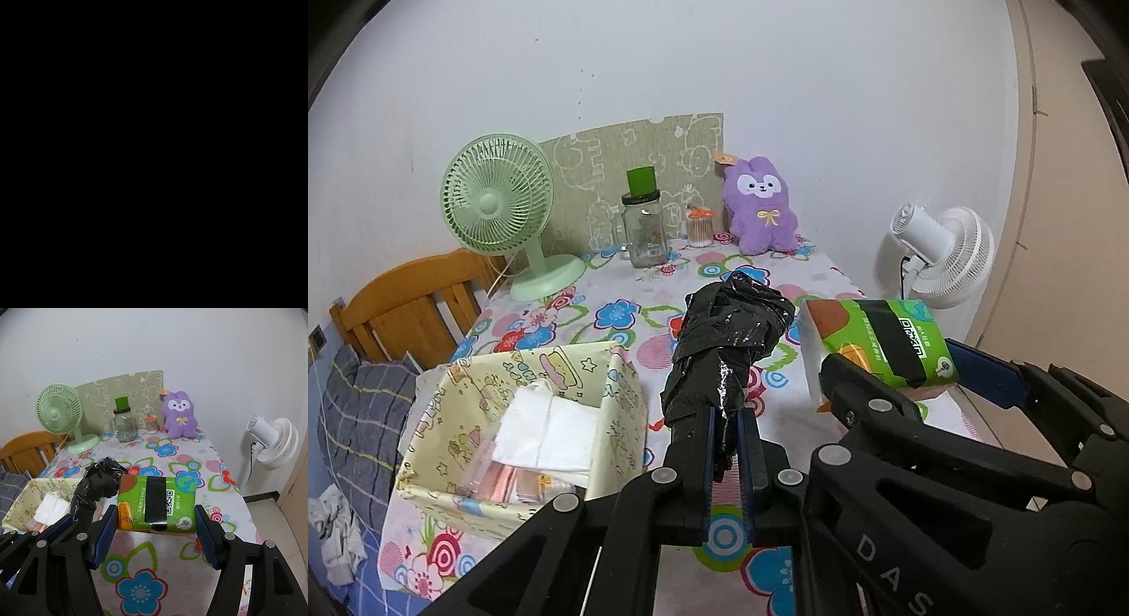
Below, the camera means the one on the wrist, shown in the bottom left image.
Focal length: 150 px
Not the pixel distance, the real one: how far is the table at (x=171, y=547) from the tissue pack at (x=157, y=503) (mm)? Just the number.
173
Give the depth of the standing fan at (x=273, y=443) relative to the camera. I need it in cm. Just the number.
52.3
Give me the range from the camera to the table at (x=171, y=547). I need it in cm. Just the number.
23.4
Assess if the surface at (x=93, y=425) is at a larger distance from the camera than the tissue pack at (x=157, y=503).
Yes.
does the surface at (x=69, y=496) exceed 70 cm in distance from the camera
No.
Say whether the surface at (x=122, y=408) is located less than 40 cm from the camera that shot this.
No.
